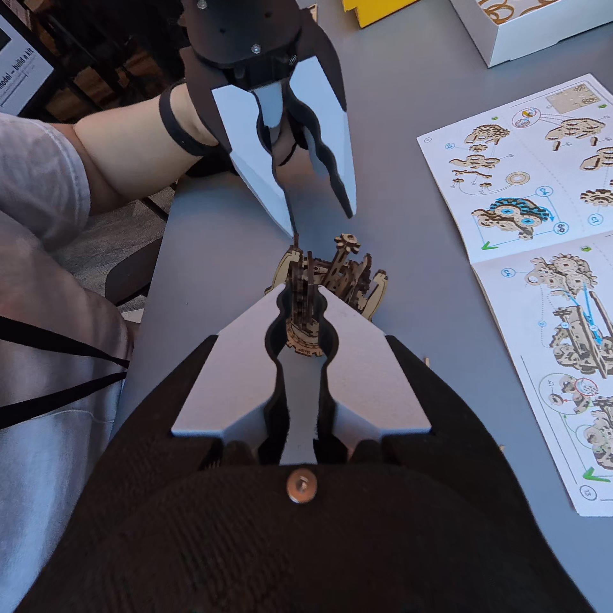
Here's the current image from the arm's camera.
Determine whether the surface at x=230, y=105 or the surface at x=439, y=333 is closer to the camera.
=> The surface at x=230, y=105.
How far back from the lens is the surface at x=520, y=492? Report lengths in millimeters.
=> 53 millimetres.
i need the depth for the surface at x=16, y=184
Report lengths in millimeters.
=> 260 millimetres.
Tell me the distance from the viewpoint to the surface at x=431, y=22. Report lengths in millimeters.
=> 317 millimetres.
